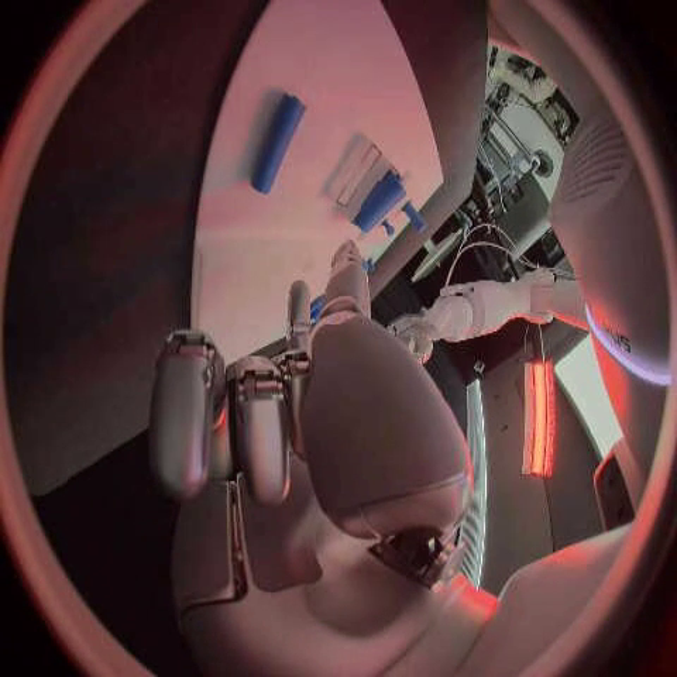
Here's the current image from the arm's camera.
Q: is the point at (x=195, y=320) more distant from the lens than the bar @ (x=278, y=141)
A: Yep
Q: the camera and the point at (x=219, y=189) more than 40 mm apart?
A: Yep
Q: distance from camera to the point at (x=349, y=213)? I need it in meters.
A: 0.179 m
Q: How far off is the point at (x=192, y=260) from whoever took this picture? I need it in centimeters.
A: 11.6 cm
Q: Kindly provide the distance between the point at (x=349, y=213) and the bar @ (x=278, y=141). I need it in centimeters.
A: 11.1 cm
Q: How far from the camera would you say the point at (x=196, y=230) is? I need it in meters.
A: 0.100 m
